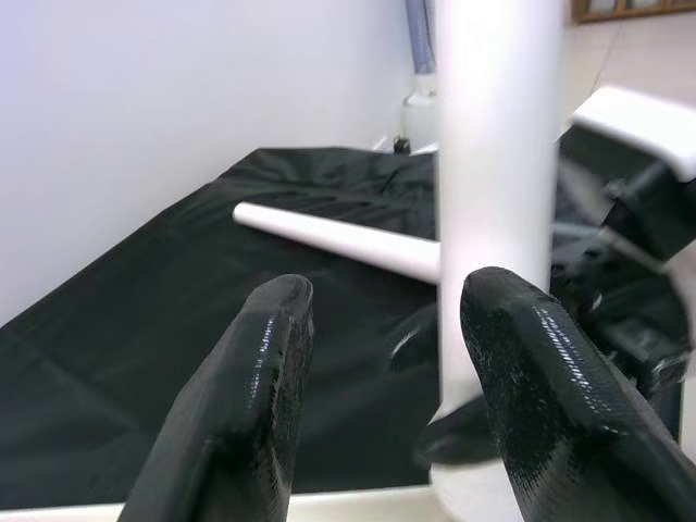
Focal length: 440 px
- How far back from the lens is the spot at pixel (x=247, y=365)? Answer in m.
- 0.065m.
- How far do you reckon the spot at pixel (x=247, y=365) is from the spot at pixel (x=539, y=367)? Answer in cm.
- 4.2cm.
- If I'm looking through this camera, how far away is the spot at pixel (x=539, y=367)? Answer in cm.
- 6.5cm.
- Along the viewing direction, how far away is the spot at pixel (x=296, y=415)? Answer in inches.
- 3.0in.
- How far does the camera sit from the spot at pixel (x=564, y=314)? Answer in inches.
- 2.9in.
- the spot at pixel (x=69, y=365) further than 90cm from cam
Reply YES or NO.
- NO.
